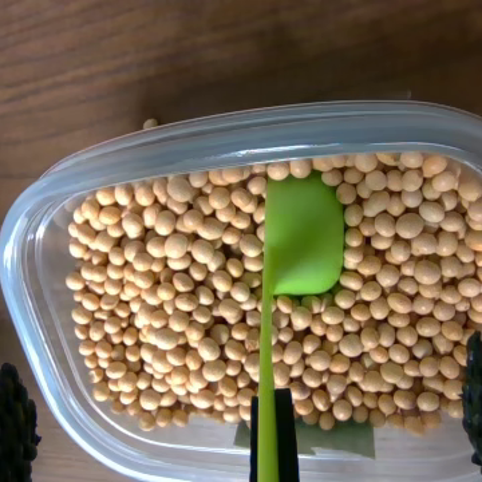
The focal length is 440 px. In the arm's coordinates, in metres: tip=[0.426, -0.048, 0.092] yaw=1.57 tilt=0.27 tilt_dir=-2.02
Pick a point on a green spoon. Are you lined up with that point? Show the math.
Green spoon: pixel (305, 225)
Spot straight below the gripper: (270, 300)
Offset right in the picture ≈ 0.010 m
Offset up in the picture ≈ 0.026 m
Picture right, in the arm's axes = (cos(yaw), sin(yaw)) = (cos(1.57), sin(1.57)) = (0.001, 1.000)
Picture up, in the arm's axes = (-sin(yaw), cos(yaw)) = (-1.000, 0.001)
Move = offset right × picture right + offset up × picture up = 0.010 × (0.001, 1.000) + 0.026 × (-1.000, 0.001) = (-0.026, 0.010) m
Goal = tip + move = (0.426, -0.048) + (-0.026, 0.010) = (0.400, -0.038) m
Length of the move = √((-0.026)² + 0.010²) = 0.028 m
Lined up (within 0.02 m)? 0.028 ≥ 0.02, so no
